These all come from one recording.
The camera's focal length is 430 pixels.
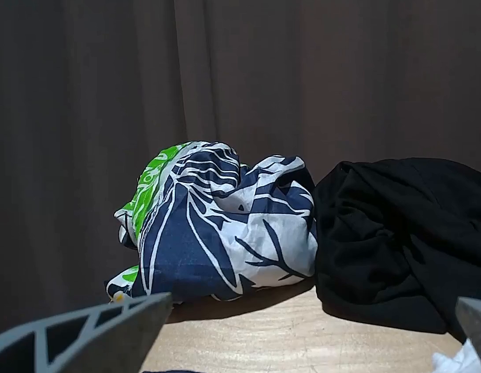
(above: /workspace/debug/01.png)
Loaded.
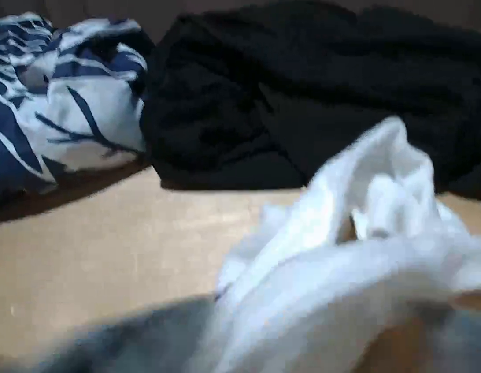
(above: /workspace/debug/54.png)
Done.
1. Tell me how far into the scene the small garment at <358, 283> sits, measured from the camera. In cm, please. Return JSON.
{"value_cm": 9.5}
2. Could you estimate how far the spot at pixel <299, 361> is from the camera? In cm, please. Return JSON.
{"value_cm": 9.1}
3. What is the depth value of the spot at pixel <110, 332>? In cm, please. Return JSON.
{"value_cm": 9.1}
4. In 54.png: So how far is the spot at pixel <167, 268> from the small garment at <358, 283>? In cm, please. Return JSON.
{"value_cm": 10.6}
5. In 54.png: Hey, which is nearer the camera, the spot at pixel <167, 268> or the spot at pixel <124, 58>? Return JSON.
{"value": "spot at pixel <167, 268>"}
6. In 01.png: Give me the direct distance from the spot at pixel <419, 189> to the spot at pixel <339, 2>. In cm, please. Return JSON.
{"value_cm": 78.4}
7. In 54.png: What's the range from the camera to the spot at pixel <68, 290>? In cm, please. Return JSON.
{"value_cm": 18.1}
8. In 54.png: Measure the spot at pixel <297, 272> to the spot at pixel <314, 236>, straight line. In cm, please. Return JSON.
{"value_cm": 2.7}
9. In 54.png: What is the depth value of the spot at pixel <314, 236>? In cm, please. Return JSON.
{"value_cm": 12.6}
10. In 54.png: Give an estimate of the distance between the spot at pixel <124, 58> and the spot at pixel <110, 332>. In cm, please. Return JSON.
{"value_cm": 22.1}
